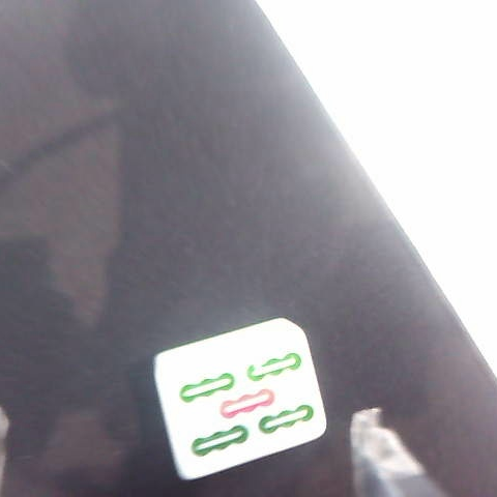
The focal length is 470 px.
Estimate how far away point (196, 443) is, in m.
0.133
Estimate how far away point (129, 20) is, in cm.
15.2
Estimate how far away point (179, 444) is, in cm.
13.3
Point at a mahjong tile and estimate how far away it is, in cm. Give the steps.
Location: (238, 390)
Edge pixels: (165, 419), (315, 375)
Apparent span = √((315 - 165)² + (419 - 375)²) = 156 px
Physical span ≈ 4.5 cm
Distance = focal length · physical span / apparent span = 470 · 4.5 / 156 = 13.6 cm
